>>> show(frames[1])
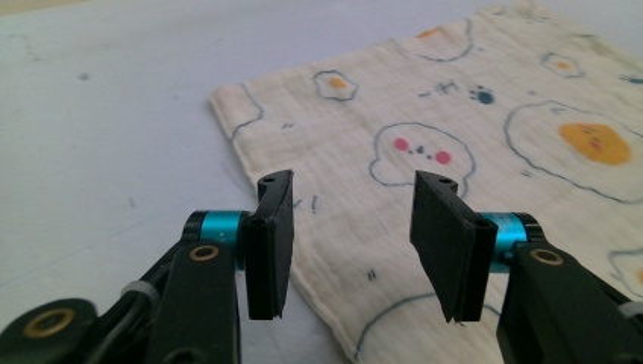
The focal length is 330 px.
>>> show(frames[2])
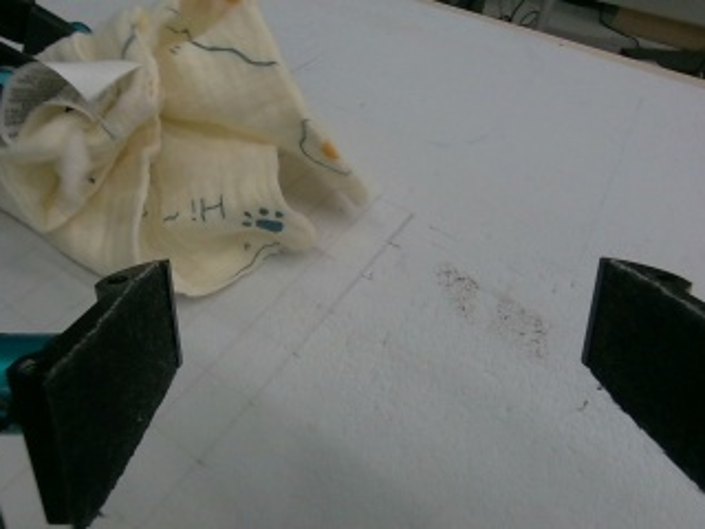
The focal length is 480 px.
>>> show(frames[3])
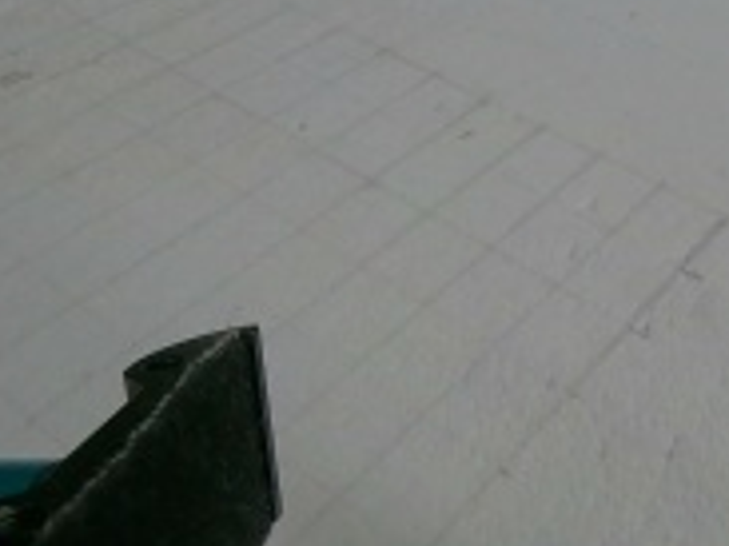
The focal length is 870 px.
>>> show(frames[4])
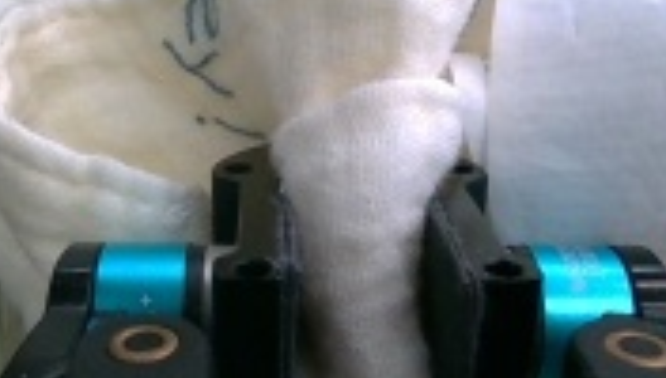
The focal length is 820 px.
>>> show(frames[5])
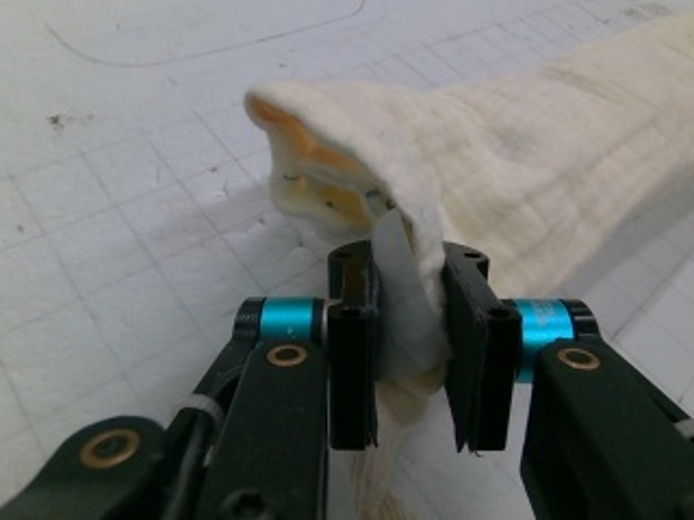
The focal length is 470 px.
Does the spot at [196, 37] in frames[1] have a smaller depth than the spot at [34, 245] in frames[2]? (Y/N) N.
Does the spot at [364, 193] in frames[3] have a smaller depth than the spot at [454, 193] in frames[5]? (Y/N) N.
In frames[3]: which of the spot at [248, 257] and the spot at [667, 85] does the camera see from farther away The spot at [667, 85].
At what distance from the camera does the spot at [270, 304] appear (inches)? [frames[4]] 3.1 in.
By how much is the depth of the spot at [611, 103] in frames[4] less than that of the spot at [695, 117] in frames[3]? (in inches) 5.6 in.
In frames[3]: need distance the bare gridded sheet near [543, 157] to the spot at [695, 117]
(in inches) 1.9 in.
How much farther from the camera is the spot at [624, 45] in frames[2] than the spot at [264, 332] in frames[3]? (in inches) 73.1 in.
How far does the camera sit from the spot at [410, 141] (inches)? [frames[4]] 3.6 in.
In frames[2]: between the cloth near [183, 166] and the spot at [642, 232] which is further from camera The spot at [642, 232].
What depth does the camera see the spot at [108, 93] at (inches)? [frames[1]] 7.4 in.
